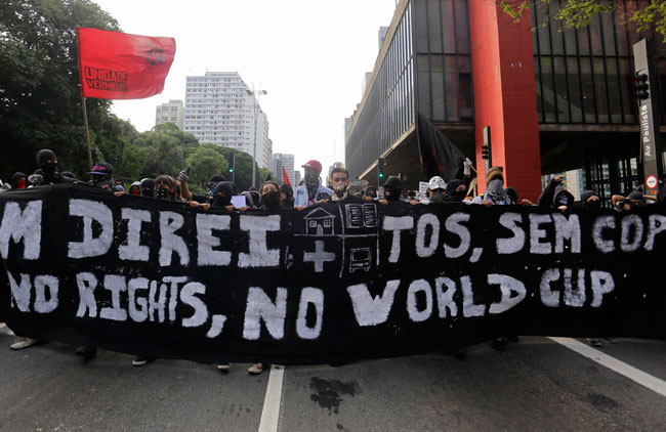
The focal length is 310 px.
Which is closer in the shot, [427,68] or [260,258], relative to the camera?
[260,258]

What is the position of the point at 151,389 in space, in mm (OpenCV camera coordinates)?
(-1599, 1527, 2705)

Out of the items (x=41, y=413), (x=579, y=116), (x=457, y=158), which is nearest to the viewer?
(x=41, y=413)

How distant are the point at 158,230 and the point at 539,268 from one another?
3995mm

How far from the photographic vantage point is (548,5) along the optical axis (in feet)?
50.2

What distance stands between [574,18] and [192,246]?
11403 mm

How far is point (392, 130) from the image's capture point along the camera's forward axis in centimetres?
2567

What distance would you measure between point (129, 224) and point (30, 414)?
5.44ft

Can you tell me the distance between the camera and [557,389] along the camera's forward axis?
276cm

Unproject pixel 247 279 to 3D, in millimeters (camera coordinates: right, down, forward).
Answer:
(-855, 640, 3074)

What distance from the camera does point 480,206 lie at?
10.9ft

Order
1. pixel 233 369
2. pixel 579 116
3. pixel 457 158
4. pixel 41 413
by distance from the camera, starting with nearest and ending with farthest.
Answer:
1. pixel 41 413
2. pixel 233 369
3. pixel 457 158
4. pixel 579 116

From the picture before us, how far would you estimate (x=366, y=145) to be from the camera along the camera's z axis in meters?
41.0

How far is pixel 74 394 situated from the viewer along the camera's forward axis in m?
2.63

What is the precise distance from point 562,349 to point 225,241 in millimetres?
4086

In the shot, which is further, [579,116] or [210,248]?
[579,116]

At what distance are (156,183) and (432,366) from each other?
426cm

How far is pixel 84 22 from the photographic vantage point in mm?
17547

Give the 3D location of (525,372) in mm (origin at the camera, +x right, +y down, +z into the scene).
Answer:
(1930, 1569, 3090)

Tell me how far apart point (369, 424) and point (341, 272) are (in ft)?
4.24

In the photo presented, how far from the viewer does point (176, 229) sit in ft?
10.3

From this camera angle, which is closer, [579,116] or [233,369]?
[233,369]

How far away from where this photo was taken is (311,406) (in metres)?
2.47
